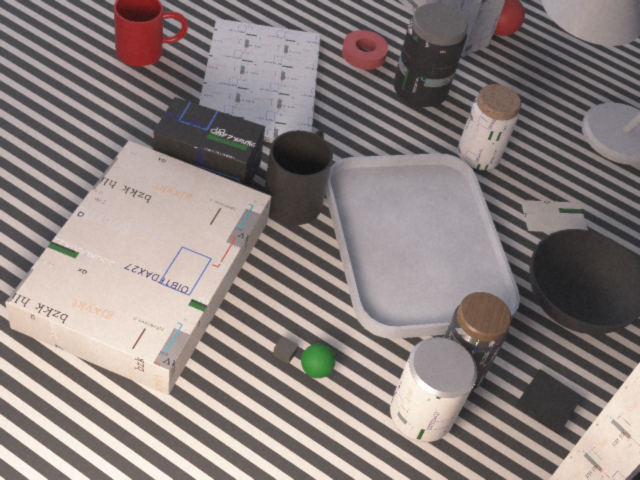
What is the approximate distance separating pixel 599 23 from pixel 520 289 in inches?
14.49

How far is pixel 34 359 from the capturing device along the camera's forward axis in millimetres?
1066

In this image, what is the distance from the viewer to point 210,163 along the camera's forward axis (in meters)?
1.21

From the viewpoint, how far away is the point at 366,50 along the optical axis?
147.3 cm

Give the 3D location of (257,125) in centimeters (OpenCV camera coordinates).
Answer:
(-8.1, -14.9, 123.5)

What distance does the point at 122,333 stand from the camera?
1.04 m

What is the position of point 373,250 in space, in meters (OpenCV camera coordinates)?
(0.069, 0.014, 1.226)

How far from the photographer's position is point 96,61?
4.513 feet

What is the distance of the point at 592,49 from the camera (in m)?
1.55

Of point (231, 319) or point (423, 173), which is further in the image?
point (423, 173)

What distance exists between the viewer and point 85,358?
3.513 feet

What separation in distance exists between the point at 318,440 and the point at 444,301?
0.26 metres

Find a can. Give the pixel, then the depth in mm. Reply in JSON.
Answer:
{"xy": [433, 389], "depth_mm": 986}

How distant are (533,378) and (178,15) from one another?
2.311 feet

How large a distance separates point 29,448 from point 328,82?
69.2 centimetres

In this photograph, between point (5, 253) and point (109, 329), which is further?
point (5, 253)

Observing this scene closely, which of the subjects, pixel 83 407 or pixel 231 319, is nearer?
pixel 83 407

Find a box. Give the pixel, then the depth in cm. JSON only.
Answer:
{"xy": [141, 266], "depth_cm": 109.8}

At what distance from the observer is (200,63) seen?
55.24 inches
